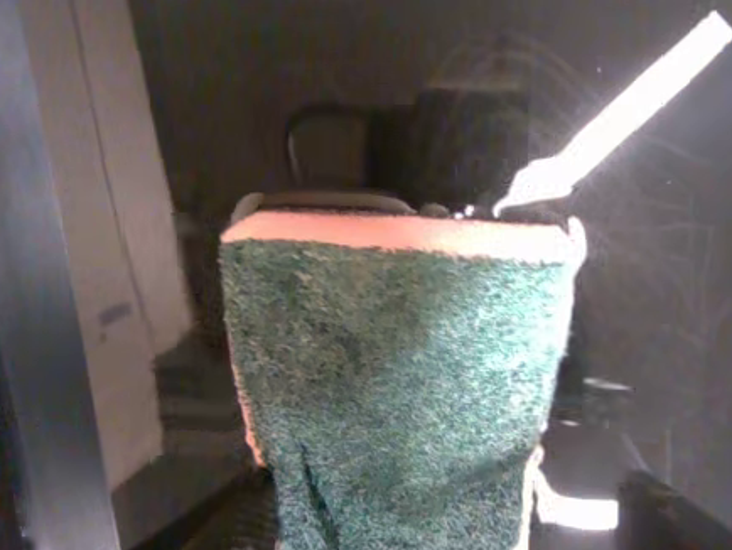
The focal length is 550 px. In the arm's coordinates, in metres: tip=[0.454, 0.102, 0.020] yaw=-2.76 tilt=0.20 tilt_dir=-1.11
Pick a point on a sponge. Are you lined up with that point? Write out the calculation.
Sponge: pixel (400, 311)
Where the gripper would land: (443, 495)
Offset right in the image ≈ -0.006 m
Offset up in the image ≈ 0.036 m
Image right, in the arm's axes = (cos(yaw), sin(yaw)) = (cos(-2.76), sin(-2.76)) = (-0.928, -0.372)
Image up, in the arm's axes = (-sin(yaw), cos(yaw)) = (0.372, -0.928)
Move = offset right × image right + offset up × image up = -0.006 × (-0.928, -0.372) + 0.036 × (0.372, -0.928) = (0.019, -0.031) m
Target = tip + move = (0.454, 0.102) + (0.019, -0.031) = (0.473, 0.071) m
Distance to move = √(0.019² + (-0.031)²) = 0.036 m
Lined up (within 0.02 m)? 0.036 ≥ 0.02, so no
